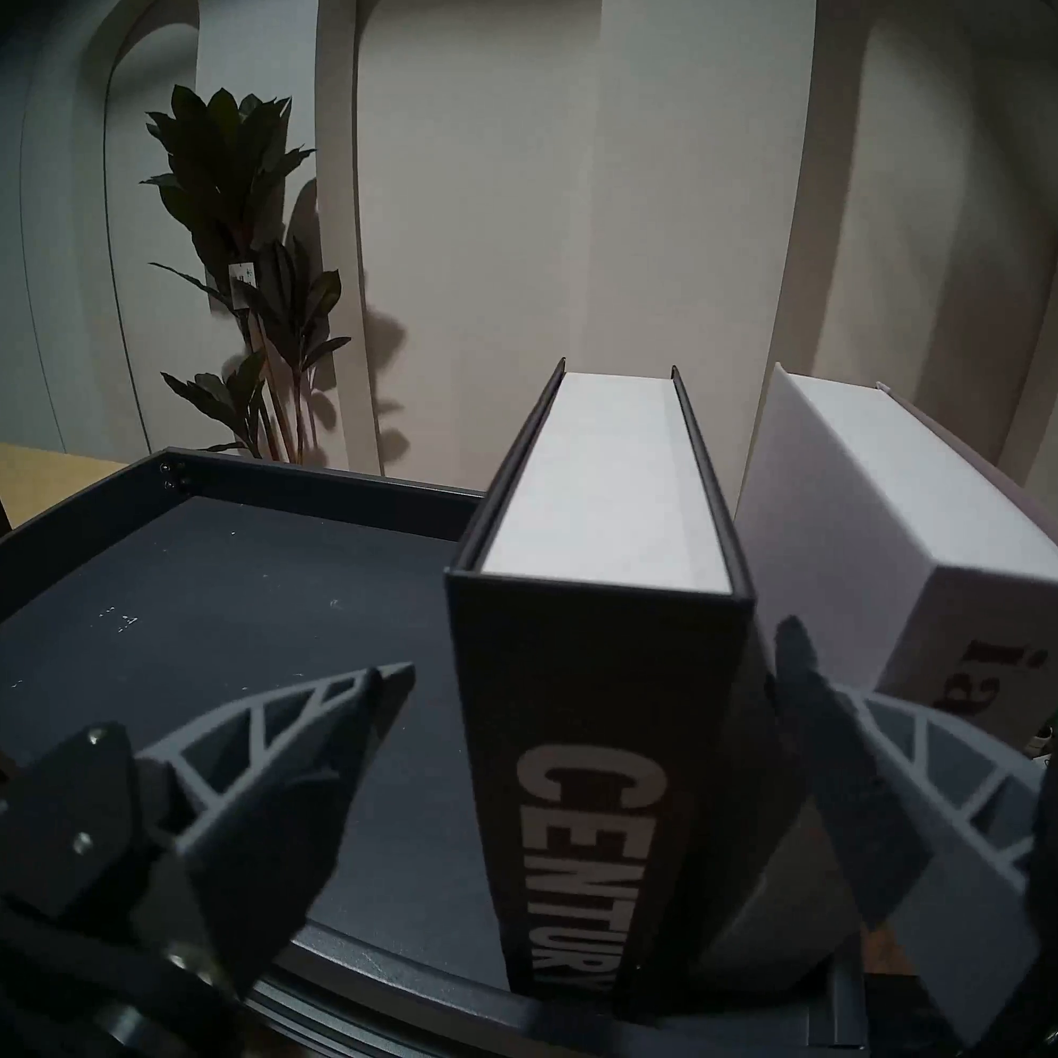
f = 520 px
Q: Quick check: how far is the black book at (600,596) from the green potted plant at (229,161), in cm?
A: 168.4 cm.
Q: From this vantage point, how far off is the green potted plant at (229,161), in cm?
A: 110.9 cm.
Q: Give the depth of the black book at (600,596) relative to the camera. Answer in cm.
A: 8.1 cm.
